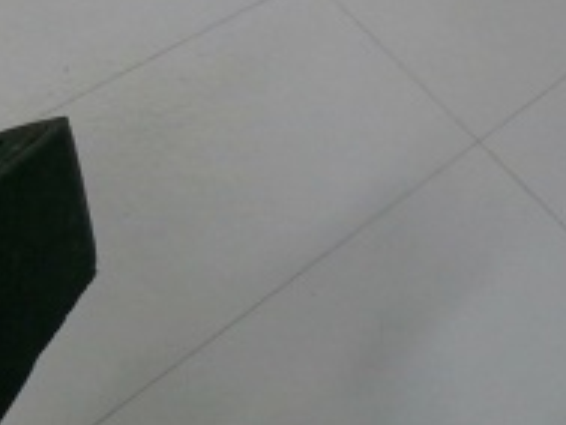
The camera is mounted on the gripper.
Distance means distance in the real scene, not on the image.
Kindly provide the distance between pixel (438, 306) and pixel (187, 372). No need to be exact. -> About 3in apart.
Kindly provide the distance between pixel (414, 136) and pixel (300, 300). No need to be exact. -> About 3in apart.
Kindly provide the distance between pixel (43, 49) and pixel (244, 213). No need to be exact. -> About 4in apart.
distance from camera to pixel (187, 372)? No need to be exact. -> Close to 7in.
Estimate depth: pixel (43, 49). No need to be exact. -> Estimated at 9in.
